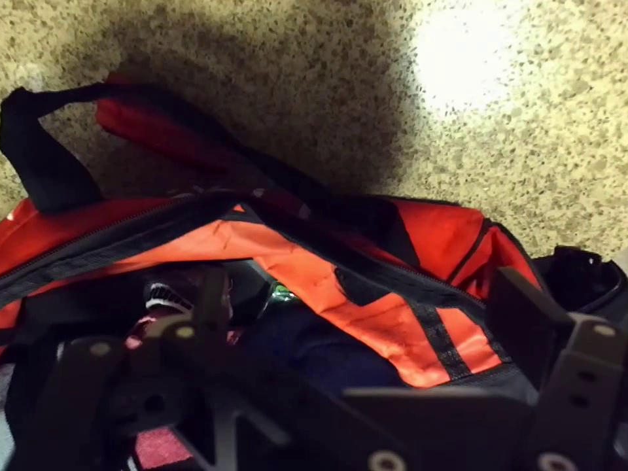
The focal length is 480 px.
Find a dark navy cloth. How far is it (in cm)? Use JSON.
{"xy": [320, 346], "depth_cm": 32.4}
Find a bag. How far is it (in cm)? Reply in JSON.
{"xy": [441, 235], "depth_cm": 31.9}
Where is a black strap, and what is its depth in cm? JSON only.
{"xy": [45, 163], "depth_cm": 25.8}
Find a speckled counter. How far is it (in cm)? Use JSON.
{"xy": [588, 157], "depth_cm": 34.1}
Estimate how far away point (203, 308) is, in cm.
12.8
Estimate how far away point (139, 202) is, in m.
0.273
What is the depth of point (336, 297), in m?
0.329
